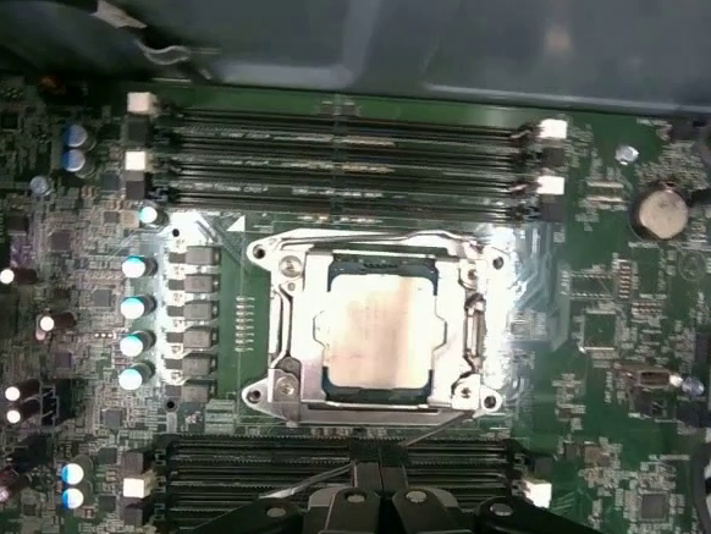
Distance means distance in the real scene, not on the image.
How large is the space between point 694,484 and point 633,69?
0.556 feet

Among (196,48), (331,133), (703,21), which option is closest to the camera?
(703,21)

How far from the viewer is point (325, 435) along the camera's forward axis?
0.190 metres

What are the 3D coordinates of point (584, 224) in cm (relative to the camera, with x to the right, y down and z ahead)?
(9.4, -1.8, 20.0)

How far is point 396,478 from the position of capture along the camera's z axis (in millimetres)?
131

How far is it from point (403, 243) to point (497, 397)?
0.074m

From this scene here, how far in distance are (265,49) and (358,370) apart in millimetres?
119

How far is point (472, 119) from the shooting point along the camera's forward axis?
0.193m

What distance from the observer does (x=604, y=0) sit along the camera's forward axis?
0.123 m

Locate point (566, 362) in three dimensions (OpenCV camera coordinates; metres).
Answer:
(0.087, 0.040, 0.200)

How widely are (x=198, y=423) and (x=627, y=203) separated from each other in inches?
7.71

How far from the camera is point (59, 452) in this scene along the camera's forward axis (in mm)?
182

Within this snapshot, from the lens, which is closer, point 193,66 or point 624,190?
point 193,66

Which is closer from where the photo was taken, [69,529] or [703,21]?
[703,21]

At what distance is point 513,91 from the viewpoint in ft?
0.614

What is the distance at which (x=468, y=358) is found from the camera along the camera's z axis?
7.51 inches

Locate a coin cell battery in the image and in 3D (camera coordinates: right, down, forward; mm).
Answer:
[662, 209], at (124, -23, 197)

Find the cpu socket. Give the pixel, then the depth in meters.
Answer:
(288, 375), 0.184 meters

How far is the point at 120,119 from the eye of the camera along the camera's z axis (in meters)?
0.184
